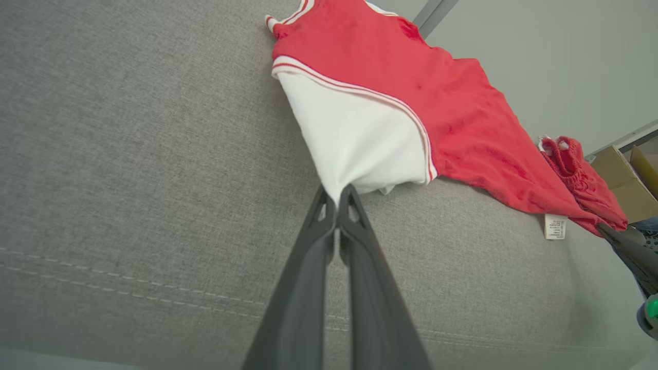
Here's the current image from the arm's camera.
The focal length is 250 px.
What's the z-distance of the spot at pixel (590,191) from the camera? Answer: 34.6 cm
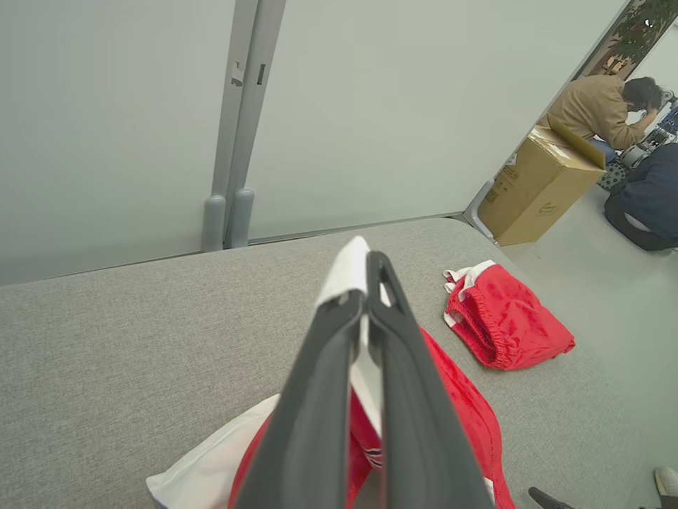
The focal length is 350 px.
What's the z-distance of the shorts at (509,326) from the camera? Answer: 43.5 cm
